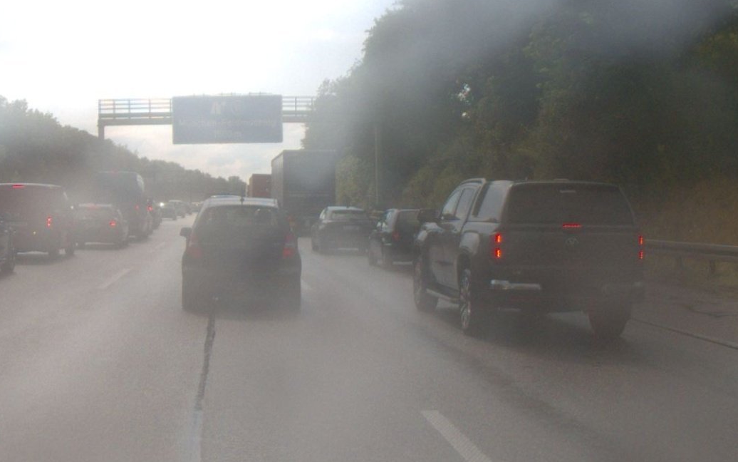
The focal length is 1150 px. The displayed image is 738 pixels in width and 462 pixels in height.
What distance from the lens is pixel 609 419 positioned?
28.2 ft

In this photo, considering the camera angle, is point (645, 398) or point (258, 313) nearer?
point (645, 398)

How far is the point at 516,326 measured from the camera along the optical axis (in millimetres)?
12782

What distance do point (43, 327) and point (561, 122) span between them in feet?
110

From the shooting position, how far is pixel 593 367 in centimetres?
1127

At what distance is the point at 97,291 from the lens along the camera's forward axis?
19497mm

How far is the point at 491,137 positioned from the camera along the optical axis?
67.1 metres

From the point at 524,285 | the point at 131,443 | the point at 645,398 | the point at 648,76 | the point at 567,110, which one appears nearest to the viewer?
the point at 131,443

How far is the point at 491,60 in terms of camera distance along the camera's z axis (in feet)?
194

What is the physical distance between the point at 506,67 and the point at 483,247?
4692cm

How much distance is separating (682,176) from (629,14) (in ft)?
25.0

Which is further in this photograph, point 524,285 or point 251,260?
point 251,260

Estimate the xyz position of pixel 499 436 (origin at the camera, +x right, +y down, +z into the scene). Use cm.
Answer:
(84, 129, 772)

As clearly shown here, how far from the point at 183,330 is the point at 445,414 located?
19.3 ft

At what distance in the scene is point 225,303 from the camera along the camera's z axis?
1625 centimetres

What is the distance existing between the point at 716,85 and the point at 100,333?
26916 millimetres

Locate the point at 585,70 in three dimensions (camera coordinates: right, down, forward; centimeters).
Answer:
(735, -525, 4019)

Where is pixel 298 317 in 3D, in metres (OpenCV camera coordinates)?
(-0.98, 1.13, 15.84)

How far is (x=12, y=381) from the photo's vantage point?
9.69m

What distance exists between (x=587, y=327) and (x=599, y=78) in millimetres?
28973

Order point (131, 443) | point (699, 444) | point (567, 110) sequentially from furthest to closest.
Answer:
point (567, 110)
point (699, 444)
point (131, 443)

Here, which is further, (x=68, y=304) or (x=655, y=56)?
(x=655, y=56)

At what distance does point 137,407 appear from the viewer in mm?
8405
